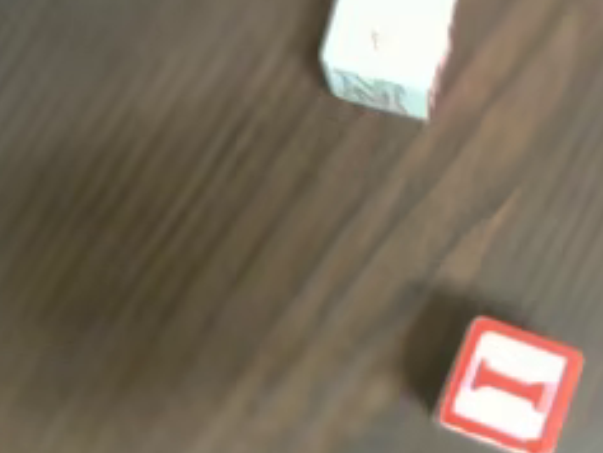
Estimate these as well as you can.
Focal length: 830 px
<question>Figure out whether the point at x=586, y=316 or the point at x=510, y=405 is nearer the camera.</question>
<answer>point at x=510, y=405</answer>
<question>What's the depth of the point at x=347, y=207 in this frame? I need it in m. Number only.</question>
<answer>0.252</answer>
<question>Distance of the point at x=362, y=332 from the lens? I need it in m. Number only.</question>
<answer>0.243</answer>
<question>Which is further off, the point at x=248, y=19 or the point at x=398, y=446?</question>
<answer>point at x=248, y=19</answer>
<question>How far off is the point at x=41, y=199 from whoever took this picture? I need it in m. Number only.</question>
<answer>0.268</answer>
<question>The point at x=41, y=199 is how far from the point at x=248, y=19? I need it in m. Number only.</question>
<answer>0.085</answer>
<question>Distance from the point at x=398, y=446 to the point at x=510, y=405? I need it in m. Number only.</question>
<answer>0.044</answer>
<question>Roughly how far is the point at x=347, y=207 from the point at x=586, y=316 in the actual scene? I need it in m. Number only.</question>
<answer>0.078</answer>
